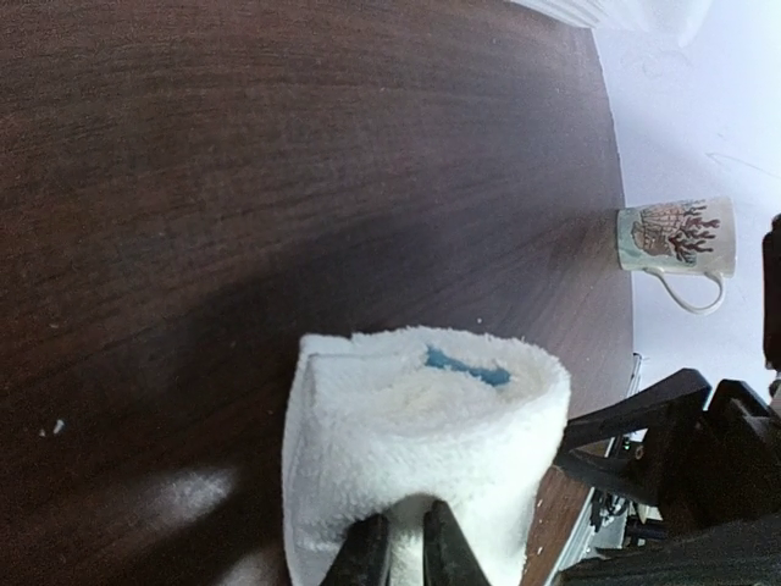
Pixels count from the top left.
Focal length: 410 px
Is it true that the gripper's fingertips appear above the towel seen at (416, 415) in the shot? No.
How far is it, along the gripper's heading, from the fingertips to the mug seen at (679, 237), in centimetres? Around 30.5cm forward.
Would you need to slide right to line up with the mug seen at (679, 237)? Yes.
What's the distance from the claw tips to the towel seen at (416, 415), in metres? The gap is 0.032m.
